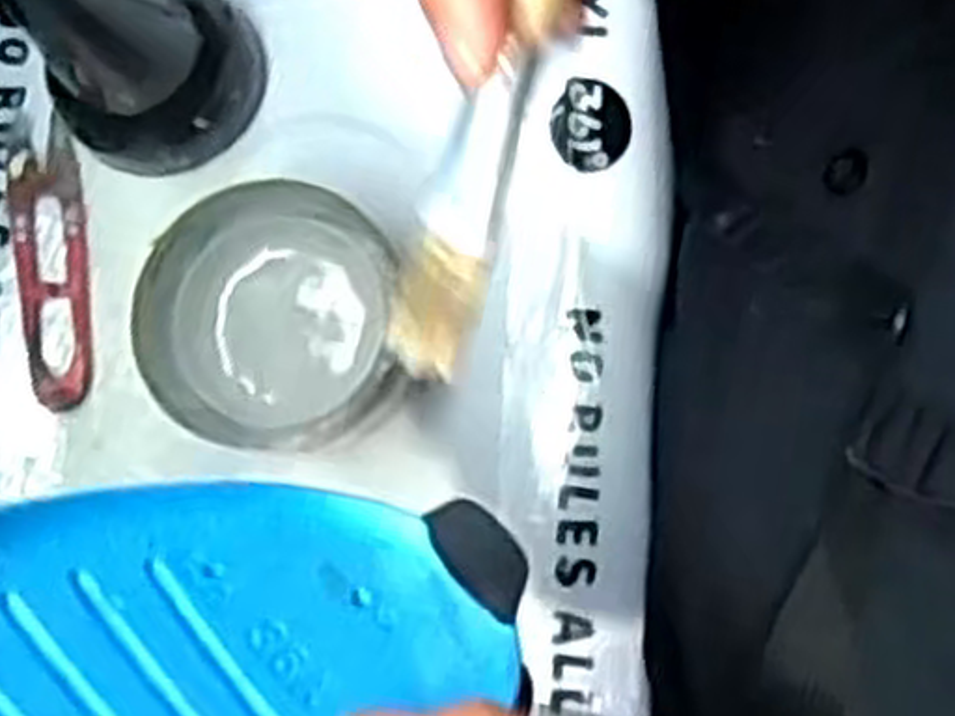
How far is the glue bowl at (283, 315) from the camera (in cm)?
45.0
